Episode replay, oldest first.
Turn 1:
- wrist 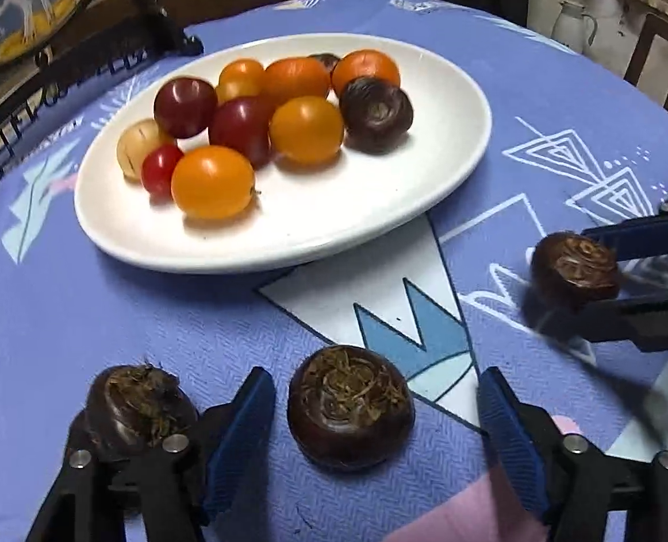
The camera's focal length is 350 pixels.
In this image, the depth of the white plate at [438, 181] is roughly 14.2 centimeters.
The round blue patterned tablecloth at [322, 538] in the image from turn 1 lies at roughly 9.0 centimeters from the camera.
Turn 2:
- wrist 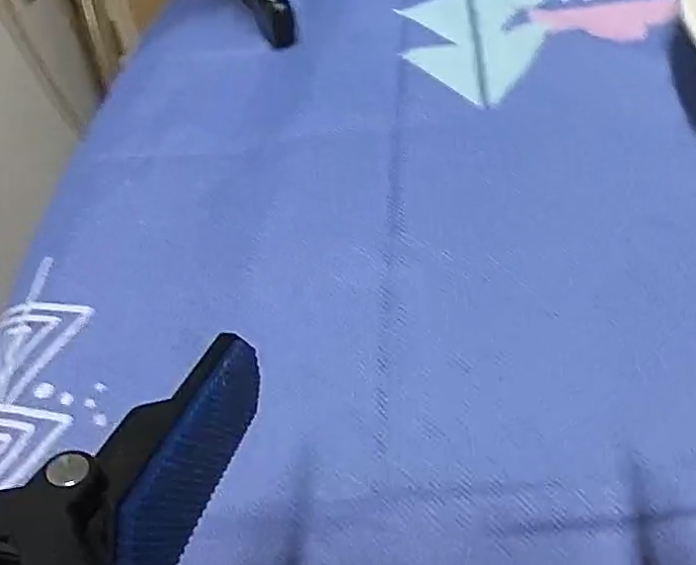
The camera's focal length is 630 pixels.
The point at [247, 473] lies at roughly 20.2 centimeters from the camera.
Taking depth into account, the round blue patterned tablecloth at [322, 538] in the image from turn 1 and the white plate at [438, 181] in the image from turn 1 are 14.3 centimeters apart.
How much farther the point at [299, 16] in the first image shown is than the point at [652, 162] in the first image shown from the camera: 25.0 centimeters.
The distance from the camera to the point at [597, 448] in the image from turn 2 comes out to 17.2 centimeters.
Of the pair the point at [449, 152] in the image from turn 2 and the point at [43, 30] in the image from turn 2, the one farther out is the point at [43, 30] in the image from turn 2.
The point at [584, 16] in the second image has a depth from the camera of 29.9 centimeters.
